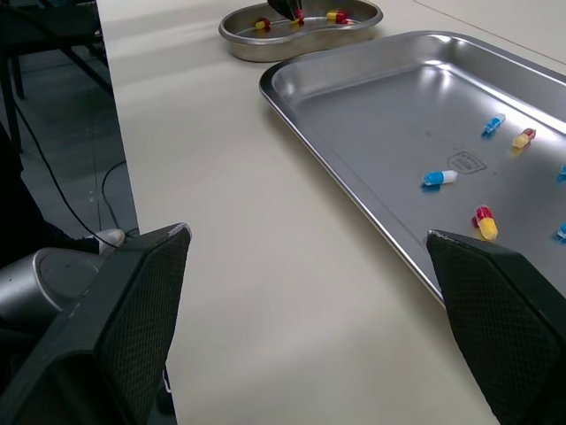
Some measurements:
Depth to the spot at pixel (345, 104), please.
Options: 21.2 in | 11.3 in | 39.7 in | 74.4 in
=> 11.3 in
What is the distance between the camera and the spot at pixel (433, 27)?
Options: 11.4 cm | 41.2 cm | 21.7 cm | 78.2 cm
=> 41.2 cm
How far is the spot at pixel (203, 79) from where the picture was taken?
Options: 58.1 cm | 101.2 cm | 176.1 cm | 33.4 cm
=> 33.4 cm
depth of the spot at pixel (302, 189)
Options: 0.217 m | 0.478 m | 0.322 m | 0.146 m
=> 0.217 m
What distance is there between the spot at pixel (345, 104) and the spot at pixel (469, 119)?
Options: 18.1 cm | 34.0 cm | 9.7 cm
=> 9.7 cm
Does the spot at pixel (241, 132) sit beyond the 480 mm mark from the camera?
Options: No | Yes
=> No
